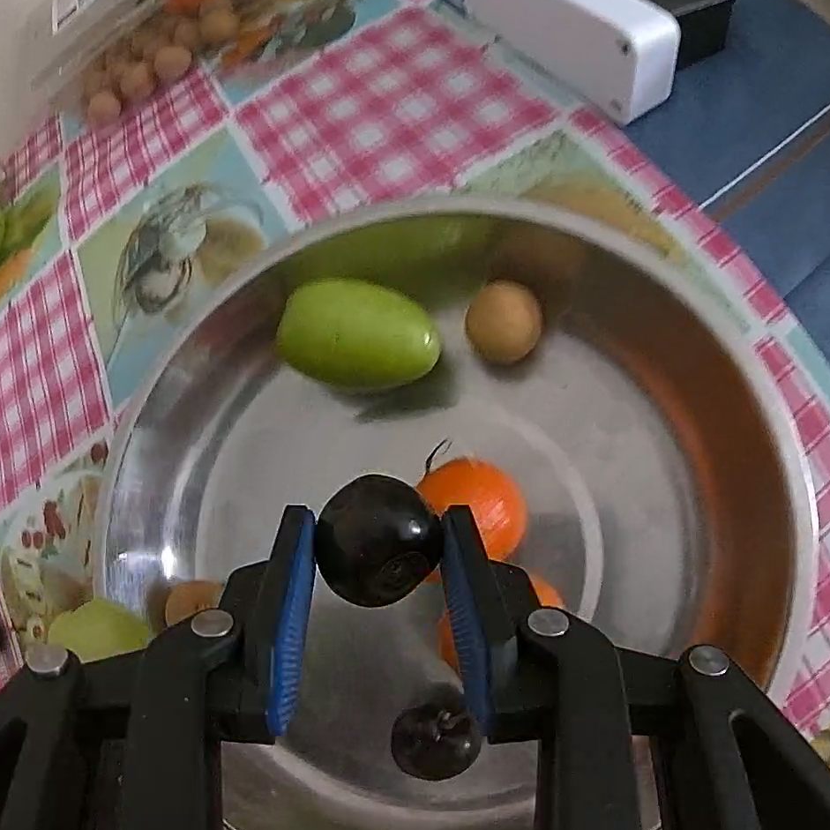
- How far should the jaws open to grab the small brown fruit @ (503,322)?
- Looks like 0.025 meters.
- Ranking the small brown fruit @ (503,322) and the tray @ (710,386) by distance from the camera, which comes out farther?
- The small brown fruit, it's more distant.
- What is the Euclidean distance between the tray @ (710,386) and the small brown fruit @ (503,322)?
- That's roughly 0.067 meters.
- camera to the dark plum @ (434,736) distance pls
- It's 0.131 meters away.
